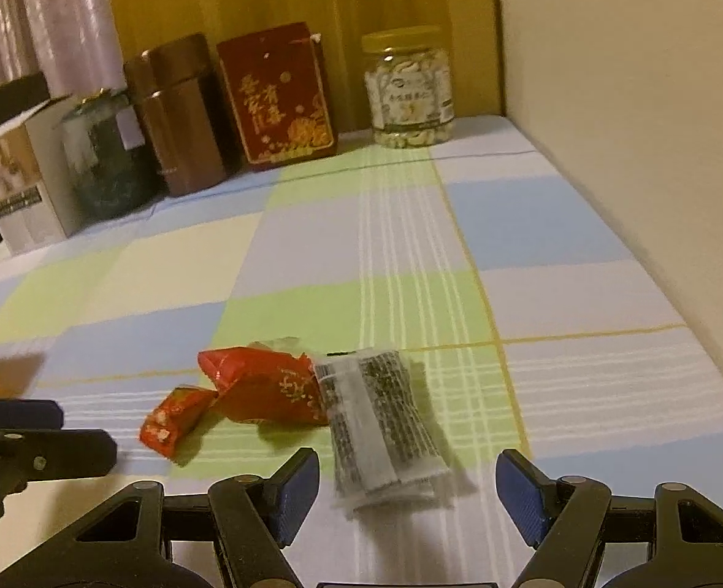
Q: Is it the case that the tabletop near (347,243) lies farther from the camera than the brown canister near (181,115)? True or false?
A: false
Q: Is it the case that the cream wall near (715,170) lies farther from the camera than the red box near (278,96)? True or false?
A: false
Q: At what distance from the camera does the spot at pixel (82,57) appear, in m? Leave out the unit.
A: 1.231
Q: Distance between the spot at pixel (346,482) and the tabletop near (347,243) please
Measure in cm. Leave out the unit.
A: 21.7
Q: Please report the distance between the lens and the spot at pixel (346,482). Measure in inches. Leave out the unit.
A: 6.7
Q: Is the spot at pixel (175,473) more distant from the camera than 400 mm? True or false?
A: false
